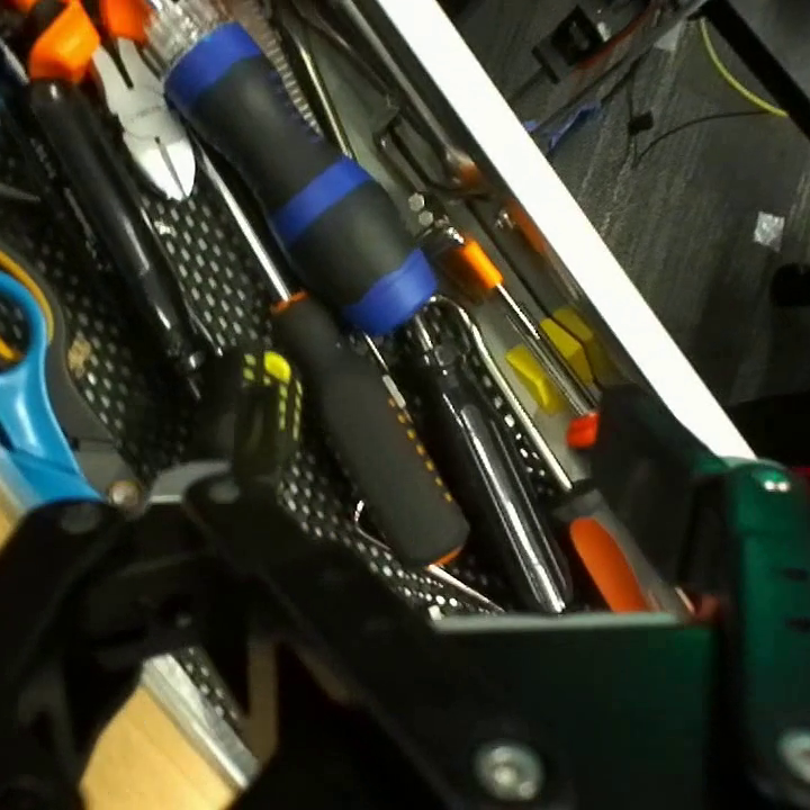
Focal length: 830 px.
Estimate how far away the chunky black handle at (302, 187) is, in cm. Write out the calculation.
Actual size ≈ 14.2 cm
Opposite edges: (187, 49), (411, 317)
Size in the image = √((411 − 187)² + (317 − 49)²) = 349 px
Distance from the camera = focal length × actual size ÷ size in the image = 830 × 14.2 ÷ 349 = 33.8 cm
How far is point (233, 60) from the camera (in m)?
0.33
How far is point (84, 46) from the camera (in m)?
0.33
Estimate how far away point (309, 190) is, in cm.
34.2
